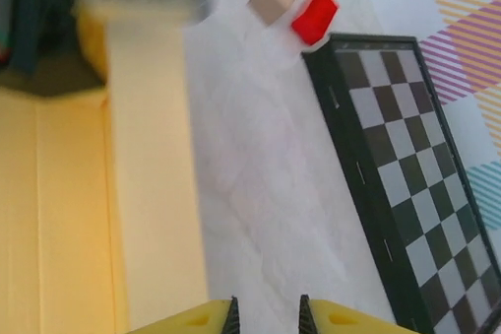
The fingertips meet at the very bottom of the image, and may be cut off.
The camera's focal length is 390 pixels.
How far away along the pointing direction is the box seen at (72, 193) from the gripper fingertips? Answer: Approximately 13.2 centimetres.
Sideways, where's the box compared to the fingertips? Answer: Estimate: 11.6 centimetres left.
Is the red block left or right of the gripper, and by how much? Answer: Roughly 5.0 centimetres right.
Estimate how much forward motion is left before the fingertips draw even with the red block. Answer: 36.3 centimetres.
